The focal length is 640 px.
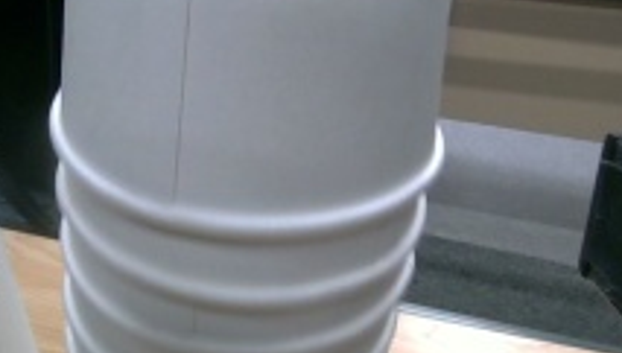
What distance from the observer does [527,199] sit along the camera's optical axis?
6.680 feet

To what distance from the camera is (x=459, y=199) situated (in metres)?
2.002

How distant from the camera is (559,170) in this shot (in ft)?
7.260

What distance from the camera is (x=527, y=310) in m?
1.595

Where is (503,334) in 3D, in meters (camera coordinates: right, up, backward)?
(0.143, -0.118, -0.518)

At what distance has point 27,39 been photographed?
1.343 m

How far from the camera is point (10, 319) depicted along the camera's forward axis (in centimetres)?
21.0

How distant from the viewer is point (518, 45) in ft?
4.991

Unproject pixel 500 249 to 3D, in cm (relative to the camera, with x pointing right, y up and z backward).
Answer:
(49.4, -18.9, -179.3)

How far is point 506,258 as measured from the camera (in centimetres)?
176.1

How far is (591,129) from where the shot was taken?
1586 millimetres
